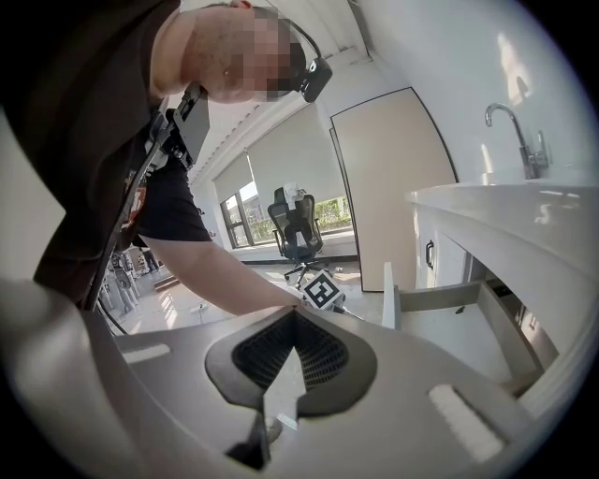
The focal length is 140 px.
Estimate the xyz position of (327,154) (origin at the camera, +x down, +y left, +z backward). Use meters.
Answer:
(-1.237, -0.487, -1.965)

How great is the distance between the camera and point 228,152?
113.80 inches

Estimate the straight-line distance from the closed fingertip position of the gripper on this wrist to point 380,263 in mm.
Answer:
1318

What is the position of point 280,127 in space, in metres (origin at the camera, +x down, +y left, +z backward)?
(-2.010, 0.281, -2.248)

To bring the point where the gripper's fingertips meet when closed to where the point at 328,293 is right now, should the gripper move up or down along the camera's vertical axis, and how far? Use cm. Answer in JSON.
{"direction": "down", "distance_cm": 5.5}

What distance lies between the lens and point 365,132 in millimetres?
1085

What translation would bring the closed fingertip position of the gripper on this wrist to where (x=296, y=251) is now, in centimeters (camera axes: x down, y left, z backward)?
(13.6, -1.6, -154.5)

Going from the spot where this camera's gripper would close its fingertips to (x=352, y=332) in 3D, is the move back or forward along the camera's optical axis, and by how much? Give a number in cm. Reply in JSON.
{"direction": "back", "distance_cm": 3.8}

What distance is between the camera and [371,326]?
72 millimetres

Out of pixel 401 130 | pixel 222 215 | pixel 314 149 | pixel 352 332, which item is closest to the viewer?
pixel 352 332

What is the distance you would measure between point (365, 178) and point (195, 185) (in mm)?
5123

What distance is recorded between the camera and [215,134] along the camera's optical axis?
2.357 meters

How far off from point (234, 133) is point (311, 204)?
252.8 centimetres

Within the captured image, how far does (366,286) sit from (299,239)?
88.1cm

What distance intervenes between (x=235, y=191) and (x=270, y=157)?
1434 mm

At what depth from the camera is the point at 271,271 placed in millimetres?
2597

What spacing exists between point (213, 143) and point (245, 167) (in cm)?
97.4

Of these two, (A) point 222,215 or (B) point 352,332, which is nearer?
(B) point 352,332

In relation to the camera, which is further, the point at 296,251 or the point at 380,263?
the point at 296,251

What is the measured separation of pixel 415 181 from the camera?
90.3cm

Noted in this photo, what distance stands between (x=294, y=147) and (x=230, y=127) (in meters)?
1.498

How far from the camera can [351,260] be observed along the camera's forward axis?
78.40 inches

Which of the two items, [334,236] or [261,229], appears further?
[261,229]

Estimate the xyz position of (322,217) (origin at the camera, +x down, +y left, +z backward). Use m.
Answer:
(-0.309, -0.469, -2.407)

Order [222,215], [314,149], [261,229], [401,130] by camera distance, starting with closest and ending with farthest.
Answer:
1. [401,130]
2. [314,149]
3. [261,229]
4. [222,215]

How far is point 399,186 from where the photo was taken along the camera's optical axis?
98.8 centimetres

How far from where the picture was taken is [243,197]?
337.3cm
